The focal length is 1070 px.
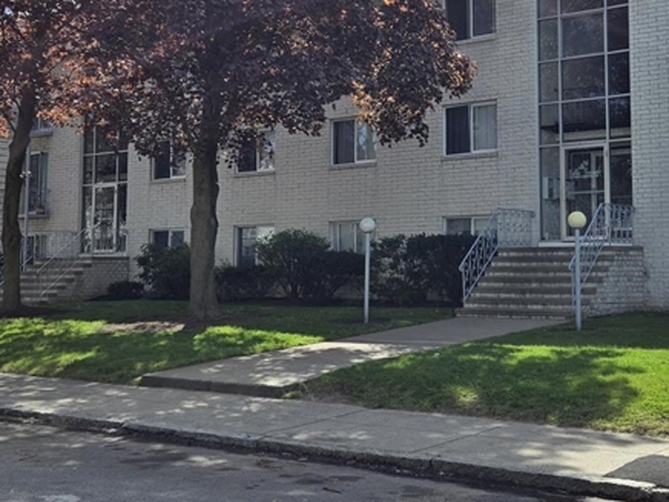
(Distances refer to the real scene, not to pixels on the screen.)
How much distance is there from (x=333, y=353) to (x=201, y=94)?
5279 millimetres

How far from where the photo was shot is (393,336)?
59.5 feet

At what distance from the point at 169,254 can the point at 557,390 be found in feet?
63.9

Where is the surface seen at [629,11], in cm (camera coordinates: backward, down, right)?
(-2265, -519, 642)

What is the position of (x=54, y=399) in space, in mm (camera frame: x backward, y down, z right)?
(-13639, 1812, -3439)

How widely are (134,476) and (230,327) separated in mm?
10436

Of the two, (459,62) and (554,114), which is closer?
(459,62)

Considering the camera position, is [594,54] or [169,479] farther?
[594,54]

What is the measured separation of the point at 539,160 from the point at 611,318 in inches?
222

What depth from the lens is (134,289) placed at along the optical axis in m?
31.9

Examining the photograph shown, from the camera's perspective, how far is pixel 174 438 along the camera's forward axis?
36.3 feet

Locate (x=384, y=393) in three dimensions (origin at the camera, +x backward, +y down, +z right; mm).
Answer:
(-12646, 1646, 591)

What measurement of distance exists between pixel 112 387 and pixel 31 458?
4663mm

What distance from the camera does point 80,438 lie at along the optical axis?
37.2 feet

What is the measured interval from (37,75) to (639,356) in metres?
12.4

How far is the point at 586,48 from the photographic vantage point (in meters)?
23.7

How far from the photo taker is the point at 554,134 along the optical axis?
24172 mm

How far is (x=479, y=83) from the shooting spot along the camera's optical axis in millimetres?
25393

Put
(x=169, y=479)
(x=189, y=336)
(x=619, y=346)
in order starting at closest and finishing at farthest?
(x=169, y=479), (x=619, y=346), (x=189, y=336)

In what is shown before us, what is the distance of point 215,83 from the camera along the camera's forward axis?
1777 cm

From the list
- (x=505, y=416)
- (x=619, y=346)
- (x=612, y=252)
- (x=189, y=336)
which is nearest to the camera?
(x=505, y=416)

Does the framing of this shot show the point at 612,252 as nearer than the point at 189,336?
No

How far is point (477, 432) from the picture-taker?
1044 cm
